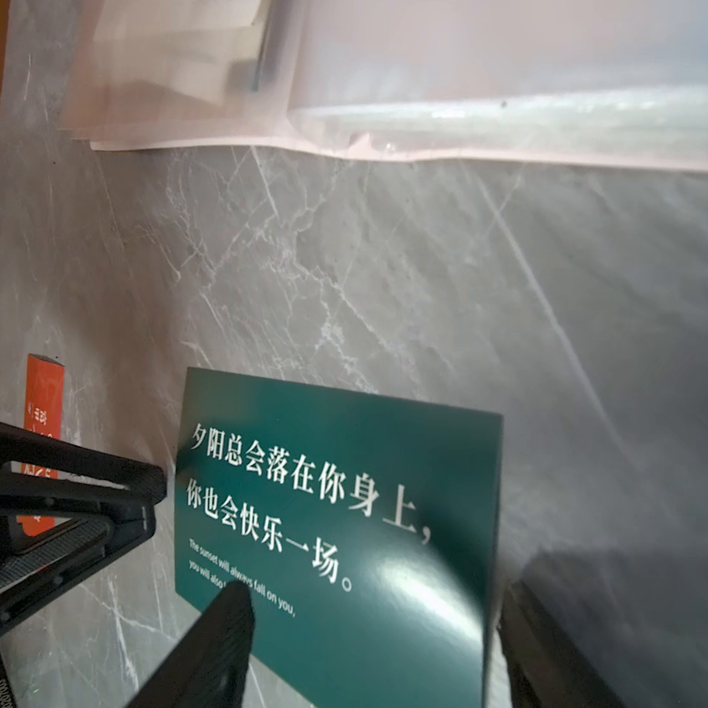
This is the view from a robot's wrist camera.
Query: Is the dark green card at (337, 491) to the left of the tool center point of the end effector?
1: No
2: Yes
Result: 2
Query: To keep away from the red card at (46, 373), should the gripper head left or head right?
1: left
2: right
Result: 2
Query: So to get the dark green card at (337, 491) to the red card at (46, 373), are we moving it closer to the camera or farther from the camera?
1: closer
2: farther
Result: 2
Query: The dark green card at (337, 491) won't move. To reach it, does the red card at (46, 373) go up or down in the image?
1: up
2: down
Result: 2
